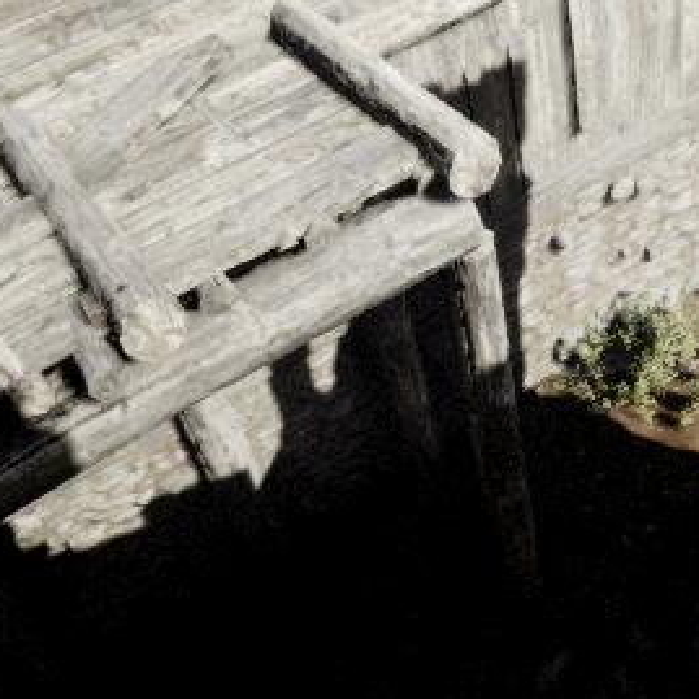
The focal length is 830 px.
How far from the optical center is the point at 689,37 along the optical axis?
896cm

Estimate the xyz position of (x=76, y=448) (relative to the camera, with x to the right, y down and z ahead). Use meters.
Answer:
(-1.62, 0.59, 4.84)

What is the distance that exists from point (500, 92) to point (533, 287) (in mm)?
2536

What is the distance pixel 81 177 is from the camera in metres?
5.48

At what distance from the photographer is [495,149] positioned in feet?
17.7

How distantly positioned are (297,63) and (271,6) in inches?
23.4

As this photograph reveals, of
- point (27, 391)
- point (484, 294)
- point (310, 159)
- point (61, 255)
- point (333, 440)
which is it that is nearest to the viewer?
point (27, 391)

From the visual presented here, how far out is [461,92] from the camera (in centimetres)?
785

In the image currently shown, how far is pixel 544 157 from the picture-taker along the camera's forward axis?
877 cm

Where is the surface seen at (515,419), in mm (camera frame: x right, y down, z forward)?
(1365, 589, 6945)

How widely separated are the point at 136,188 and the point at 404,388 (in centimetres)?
433

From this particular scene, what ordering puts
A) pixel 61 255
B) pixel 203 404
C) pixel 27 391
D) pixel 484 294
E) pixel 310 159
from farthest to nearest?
pixel 203 404, pixel 484 294, pixel 310 159, pixel 61 255, pixel 27 391

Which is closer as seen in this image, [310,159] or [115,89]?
[310,159]

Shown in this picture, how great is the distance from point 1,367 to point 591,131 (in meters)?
6.63

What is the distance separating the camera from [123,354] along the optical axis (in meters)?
4.97

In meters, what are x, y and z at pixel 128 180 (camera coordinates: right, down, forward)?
(-1.45, -1.10, 5.40)

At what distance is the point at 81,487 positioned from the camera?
7818 mm

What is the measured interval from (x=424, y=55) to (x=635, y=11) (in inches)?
94.9

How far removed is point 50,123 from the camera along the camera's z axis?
6006 millimetres

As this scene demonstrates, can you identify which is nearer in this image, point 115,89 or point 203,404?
point 115,89

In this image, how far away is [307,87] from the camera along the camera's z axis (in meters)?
6.08

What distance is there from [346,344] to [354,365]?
237 mm

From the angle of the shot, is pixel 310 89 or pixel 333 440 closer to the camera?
pixel 310 89
